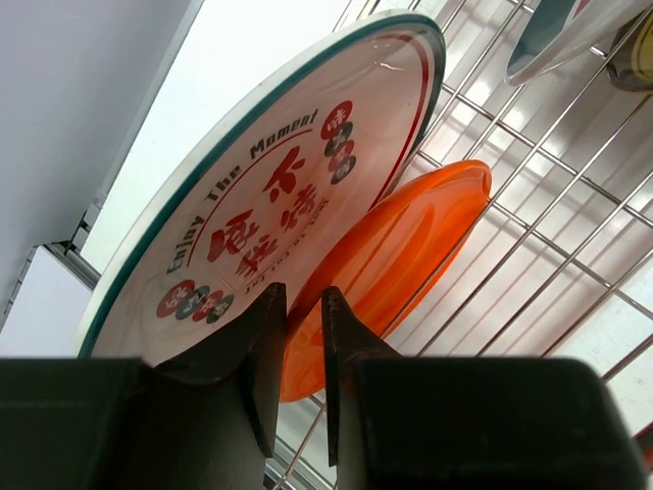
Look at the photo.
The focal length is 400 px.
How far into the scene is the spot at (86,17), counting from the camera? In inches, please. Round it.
11in
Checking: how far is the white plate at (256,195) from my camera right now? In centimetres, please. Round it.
15cm
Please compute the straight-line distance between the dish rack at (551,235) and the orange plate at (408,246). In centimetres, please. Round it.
11cm
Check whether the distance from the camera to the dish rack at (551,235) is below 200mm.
no
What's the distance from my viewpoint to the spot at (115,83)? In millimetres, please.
342mm
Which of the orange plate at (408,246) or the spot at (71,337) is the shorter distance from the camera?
the orange plate at (408,246)
